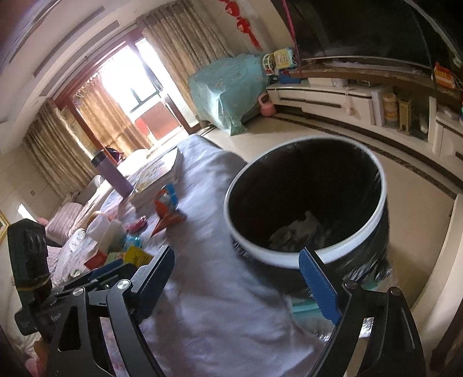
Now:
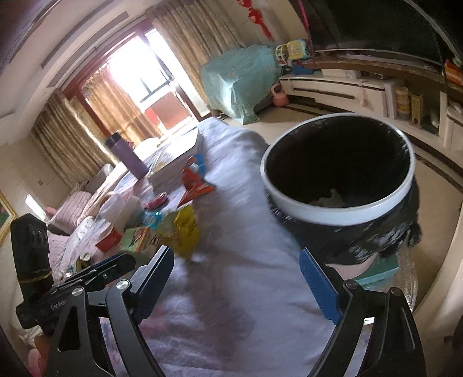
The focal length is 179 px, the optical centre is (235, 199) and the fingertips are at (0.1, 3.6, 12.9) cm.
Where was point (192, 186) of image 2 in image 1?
[163, 216]
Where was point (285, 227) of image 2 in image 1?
[244, 262]
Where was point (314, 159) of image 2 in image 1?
[286, 185]
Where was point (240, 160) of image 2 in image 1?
[210, 189]
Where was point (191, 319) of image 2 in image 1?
[163, 339]
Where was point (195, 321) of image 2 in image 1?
[166, 341]
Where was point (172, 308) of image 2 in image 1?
[148, 328]
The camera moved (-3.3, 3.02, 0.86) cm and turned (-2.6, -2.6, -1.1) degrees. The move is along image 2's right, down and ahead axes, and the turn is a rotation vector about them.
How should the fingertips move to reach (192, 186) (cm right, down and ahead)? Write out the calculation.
Same point in image 1: (163, 216)
Lens distortion: too large to triangulate
Estimated depth ≈ 25.7 cm
Right of the camera ≈ -6.4 cm
Down from the camera ≈ -1.9 cm
From the fingertips = (right, down, depth) − fingertips = (-6.4, -1.9, 25.7) − (0.1, 3.6, 12.9) = (-6.5, -5.5, 12.8) cm
Between the fingers? no
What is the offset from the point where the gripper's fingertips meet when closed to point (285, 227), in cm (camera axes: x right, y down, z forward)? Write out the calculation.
Same point in image 1: (244, 262)
Lens distortion: small
Corrected for the turn = (244, 262) rotated by (2.6, 2.6, 1.1) degrees = (251, 253)
Disparity in x = 251 − 285 = -34 px
Pixels from centre = 251 − 235 = 16 px
Depth = (focal length × move right − pixels from centre × move ahead) / disparity = (179 × (-3.3) − 16 × 0.86) / (-34) = (-590.7 − 13.76) / (-34) = -604.46 / (-34) = 17.8 cm
Right of the camera ≈ 5.1 cm
Down from the camera ≈ 2.9 cm
From the fingertips = (right, down, depth) − fingertips = (5.1, 2.9, 17.8) − (0.1, 3.6, 12.9) = (5.0, -0.7, 4.9) cm
Between the fingers? no
